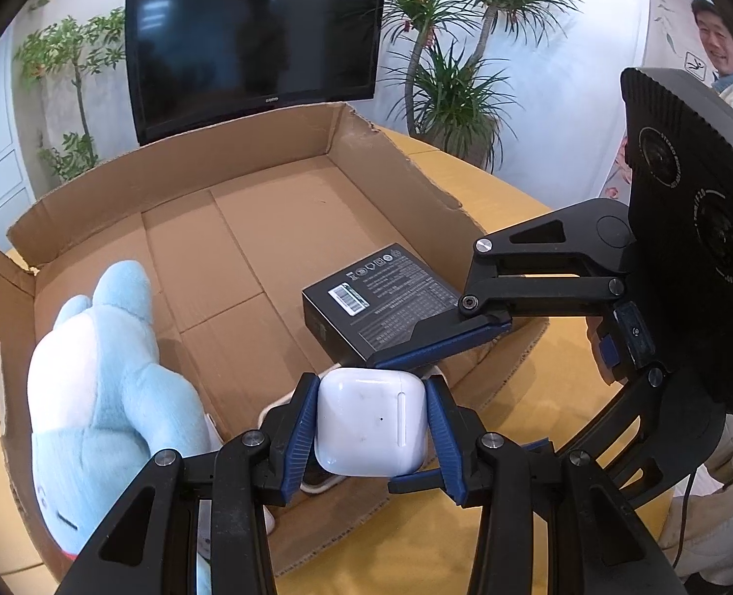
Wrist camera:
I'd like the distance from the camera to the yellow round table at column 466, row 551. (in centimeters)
17
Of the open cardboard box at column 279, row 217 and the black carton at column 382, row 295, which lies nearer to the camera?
black carton
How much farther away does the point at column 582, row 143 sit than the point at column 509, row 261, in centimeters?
122
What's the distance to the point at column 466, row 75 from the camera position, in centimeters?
120
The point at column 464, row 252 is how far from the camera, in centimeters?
31
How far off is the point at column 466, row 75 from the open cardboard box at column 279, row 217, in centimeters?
151
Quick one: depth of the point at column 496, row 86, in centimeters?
143
